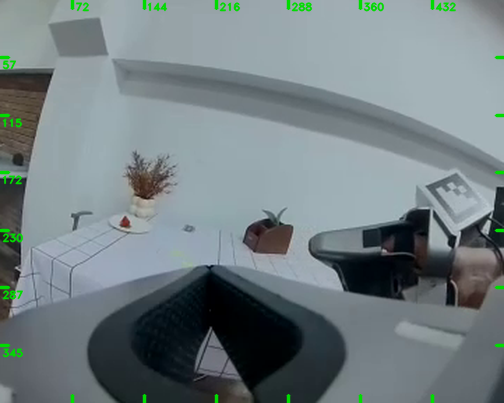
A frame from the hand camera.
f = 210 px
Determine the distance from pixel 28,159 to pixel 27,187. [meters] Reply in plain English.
Roughly 0.387 m.

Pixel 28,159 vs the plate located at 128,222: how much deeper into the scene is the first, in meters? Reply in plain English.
Just about 0.346 m.

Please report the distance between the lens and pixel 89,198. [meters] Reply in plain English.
Depth: 0.956 m.

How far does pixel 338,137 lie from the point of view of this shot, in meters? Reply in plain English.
Pixel 338,137 sits about 1.047 m away.

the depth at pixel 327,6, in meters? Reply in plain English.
About 0.794 m from the camera.

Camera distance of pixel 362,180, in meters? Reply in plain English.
That's 1.083 m.

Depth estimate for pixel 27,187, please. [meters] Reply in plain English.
Around 0.811 m.

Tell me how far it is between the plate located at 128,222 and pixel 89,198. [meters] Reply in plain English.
It comes to 0.586 m.

